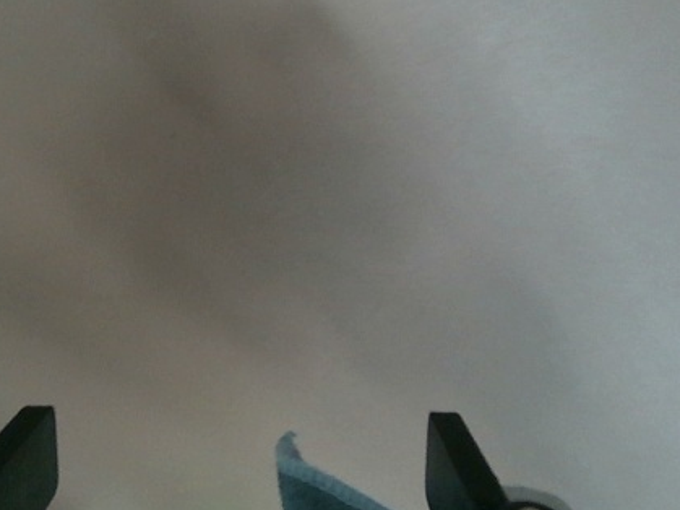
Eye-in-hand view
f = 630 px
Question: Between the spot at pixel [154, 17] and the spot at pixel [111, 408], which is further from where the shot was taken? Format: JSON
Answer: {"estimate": "spot at pixel [111, 408]"}

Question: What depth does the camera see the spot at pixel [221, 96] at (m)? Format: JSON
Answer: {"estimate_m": 0.350}

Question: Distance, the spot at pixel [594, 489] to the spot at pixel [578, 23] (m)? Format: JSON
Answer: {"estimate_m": 0.445}

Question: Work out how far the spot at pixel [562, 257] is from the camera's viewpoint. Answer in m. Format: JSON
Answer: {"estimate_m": 0.445}

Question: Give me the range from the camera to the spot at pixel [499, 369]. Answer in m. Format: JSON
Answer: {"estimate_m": 0.505}

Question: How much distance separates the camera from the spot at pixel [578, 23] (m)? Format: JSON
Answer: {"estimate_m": 0.348}

